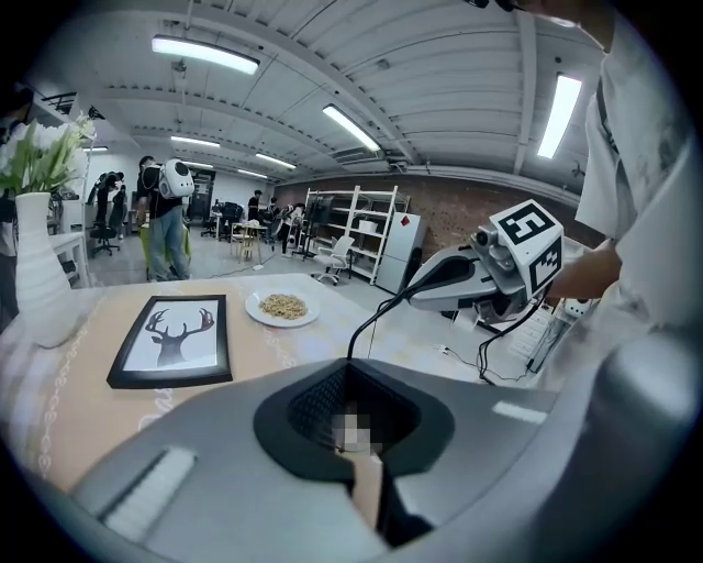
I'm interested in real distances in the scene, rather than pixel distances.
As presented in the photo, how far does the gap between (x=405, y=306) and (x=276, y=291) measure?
2642mm

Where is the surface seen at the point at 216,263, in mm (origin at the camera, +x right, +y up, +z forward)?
(-2348, 237, 2588)

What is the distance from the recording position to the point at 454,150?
2248 millimetres

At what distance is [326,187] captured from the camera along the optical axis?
16.332 ft

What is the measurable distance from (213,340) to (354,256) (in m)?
3.83

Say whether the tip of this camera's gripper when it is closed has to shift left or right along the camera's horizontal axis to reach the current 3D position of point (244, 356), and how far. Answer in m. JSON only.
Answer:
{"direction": "left", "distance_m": 0.145}

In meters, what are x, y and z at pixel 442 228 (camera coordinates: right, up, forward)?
(1.918, 0.951, 2.911)

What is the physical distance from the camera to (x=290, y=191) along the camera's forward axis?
17.652ft

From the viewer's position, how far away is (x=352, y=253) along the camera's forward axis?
3.67 meters

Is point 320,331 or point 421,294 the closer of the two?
point 421,294

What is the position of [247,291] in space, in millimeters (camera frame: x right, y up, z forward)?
(-231, -37, 359)

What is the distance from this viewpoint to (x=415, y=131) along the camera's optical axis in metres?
2.17

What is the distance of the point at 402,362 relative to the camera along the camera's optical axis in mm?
254

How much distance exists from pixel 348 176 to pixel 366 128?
2022mm

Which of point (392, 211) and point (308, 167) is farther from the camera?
point (308, 167)

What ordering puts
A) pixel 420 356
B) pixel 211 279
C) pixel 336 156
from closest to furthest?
pixel 420 356 → pixel 211 279 → pixel 336 156

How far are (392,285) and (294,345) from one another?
2986 mm

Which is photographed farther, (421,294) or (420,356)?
(420,356)

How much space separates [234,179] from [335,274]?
5.44 meters

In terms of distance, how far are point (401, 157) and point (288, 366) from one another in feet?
13.22

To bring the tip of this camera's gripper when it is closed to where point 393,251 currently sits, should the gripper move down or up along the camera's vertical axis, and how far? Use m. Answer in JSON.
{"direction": "up", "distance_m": 0.530}

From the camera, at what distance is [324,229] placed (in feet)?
15.02

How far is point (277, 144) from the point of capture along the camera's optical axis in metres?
3.40

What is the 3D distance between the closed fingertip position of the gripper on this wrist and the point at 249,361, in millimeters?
168

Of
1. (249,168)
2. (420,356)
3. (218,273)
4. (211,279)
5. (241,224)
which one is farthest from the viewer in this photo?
(249,168)

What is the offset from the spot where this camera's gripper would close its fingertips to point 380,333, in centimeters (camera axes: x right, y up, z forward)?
(6.6, -6.6, 21.7)

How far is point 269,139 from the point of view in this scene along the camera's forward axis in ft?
10.30
